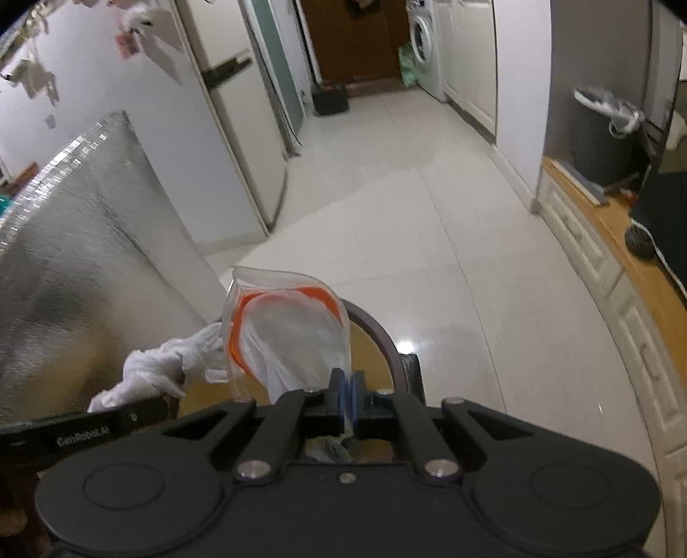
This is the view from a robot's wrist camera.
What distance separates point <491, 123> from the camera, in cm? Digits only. 129.0
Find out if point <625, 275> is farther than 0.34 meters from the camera Yes
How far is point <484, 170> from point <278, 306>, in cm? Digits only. 147.1
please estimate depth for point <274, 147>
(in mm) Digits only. 1375
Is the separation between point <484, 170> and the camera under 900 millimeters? No
